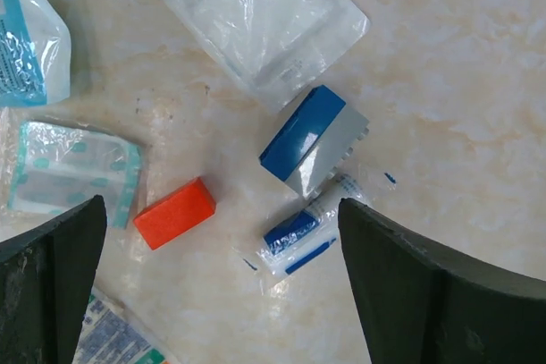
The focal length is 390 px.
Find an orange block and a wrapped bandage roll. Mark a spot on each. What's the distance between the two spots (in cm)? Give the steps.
Orange block: at (175, 214), depth ≈ 25.7 cm
Wrapped bandage roll: at (304, 230), depth ≈ 25.2 cm
Offset across the image ≈ 8.5 cm
Depth offset = 25.7 − 25.2 = 0.5 cm
Total distance = √(offset across the image² + depth offset²) = √(8.5² + 0.5²) = 8.5 cm
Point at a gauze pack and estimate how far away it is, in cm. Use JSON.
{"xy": [264, 13], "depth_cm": 25.0}
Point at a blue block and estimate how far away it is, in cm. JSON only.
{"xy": [313, 139], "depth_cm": 24.3}
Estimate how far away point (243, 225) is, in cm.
28.2
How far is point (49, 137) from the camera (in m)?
0.273
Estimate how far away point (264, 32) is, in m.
0.254
